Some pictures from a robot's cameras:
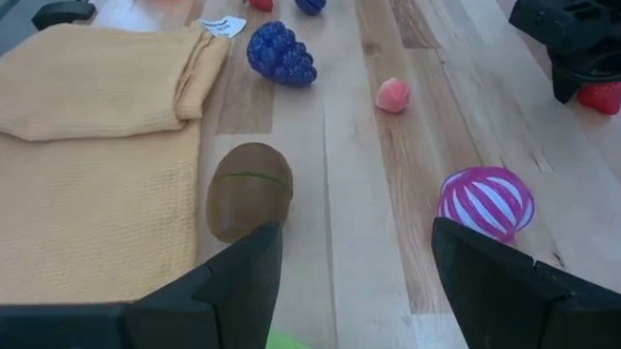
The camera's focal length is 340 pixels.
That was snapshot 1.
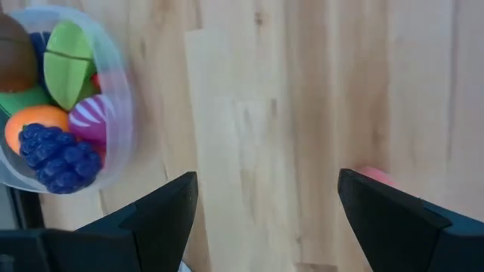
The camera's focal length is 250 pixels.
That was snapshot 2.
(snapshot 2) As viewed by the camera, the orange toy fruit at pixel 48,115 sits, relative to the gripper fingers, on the left.
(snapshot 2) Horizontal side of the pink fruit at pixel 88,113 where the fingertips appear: right
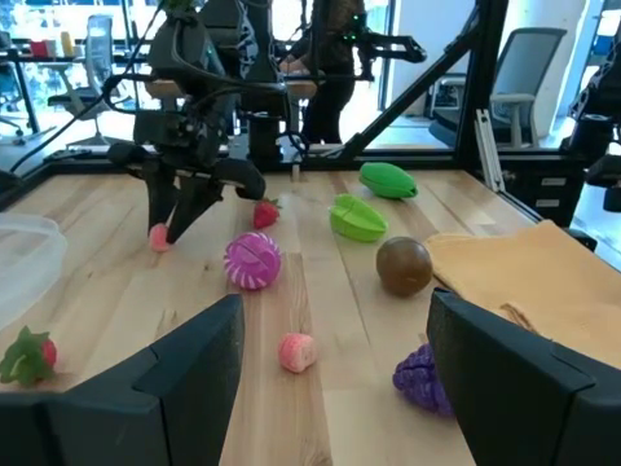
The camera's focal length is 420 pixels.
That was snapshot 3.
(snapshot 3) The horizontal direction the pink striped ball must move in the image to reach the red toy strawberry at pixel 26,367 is left.
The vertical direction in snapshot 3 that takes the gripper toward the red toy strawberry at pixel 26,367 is down.
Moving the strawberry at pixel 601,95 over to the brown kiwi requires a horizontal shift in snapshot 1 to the left.
